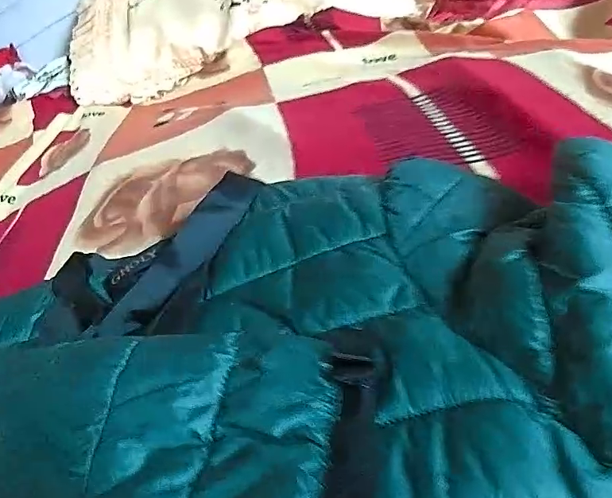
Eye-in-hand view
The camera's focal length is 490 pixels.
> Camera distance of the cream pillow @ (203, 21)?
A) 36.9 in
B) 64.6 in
A
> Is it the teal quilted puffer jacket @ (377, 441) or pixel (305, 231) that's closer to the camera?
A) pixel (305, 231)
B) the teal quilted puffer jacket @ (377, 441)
B
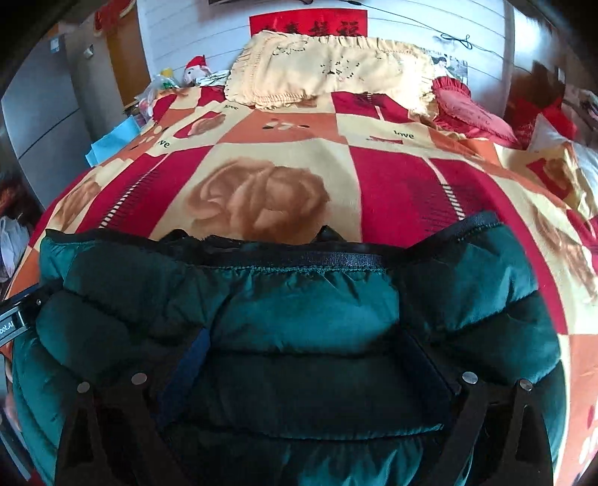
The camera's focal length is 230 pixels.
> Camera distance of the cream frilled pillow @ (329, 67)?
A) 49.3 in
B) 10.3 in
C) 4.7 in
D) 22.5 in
D
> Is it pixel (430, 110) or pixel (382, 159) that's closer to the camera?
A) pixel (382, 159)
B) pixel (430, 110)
A
